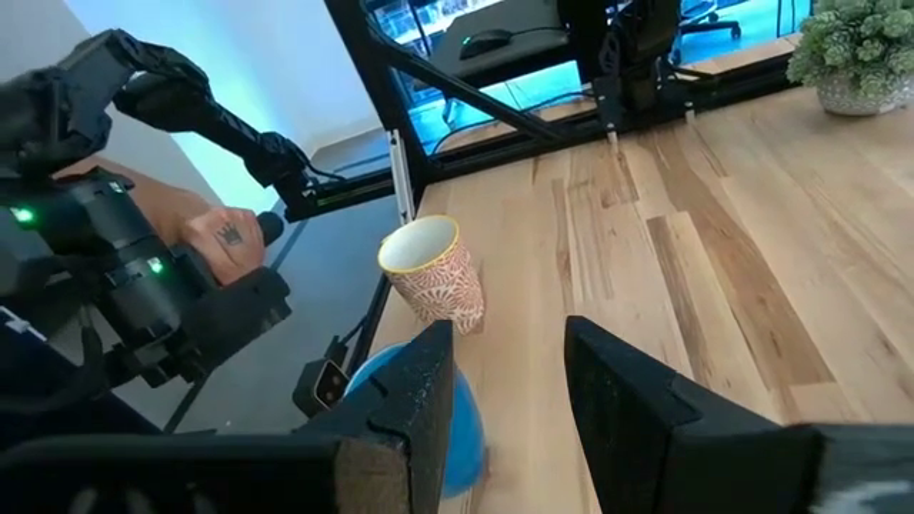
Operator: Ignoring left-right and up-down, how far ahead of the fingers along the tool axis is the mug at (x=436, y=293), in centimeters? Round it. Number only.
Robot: 30
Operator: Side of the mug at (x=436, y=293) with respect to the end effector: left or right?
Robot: left
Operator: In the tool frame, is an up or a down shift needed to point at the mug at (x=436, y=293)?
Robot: down
